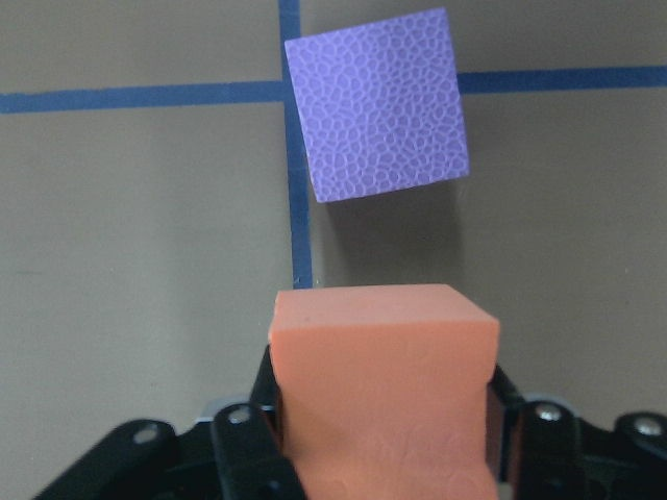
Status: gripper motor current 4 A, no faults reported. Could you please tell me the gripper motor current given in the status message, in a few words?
It is 4 A.

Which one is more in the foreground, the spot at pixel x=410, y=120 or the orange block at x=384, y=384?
The orange block at x=384, y=384 is closer.

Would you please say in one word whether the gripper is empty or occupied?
Occupied

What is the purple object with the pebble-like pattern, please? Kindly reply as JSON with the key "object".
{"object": "block"}

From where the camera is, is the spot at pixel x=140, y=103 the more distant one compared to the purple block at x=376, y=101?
Yes.

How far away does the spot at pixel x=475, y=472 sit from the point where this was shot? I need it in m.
The depth is 0.136 meters.

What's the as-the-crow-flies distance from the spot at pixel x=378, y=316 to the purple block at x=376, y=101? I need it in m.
Best guess: 0.080 meters.

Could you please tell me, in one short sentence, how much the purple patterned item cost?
I can't tell its price from the photo.

